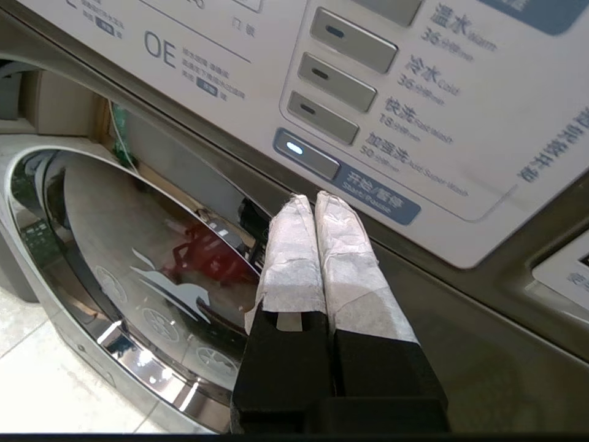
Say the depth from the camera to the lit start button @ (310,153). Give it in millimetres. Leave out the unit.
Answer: 173
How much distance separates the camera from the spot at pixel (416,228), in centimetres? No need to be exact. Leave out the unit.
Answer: 17
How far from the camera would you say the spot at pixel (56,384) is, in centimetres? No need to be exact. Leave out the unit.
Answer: 86
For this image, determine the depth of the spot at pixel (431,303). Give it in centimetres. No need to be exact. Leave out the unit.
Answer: 19
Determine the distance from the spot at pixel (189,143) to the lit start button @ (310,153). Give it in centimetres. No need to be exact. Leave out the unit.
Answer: 8
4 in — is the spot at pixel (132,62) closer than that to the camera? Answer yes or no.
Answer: No.
